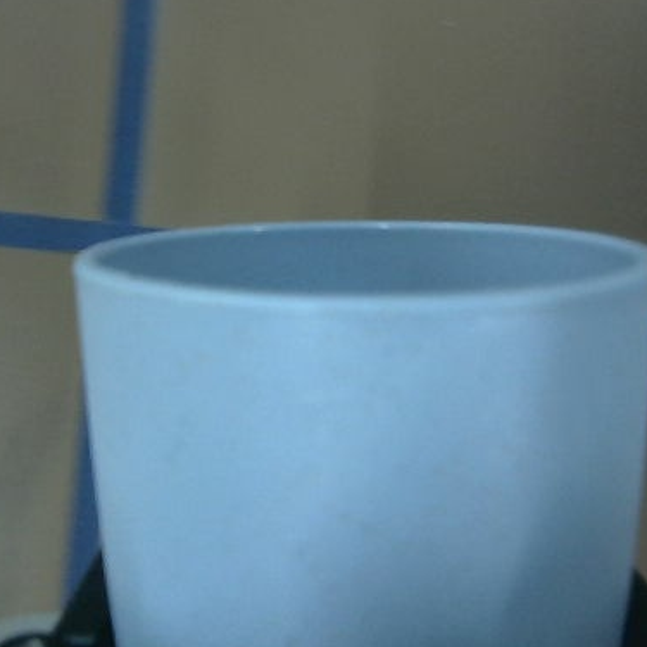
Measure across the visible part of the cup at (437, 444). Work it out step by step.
Real size ~ 10.5 cm
Edge pixels: (94, 444), (644, 444)
Apparent size = 644 - 94 = 550 px
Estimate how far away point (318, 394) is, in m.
0.11
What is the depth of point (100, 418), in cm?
13.3
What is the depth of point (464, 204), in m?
0.26
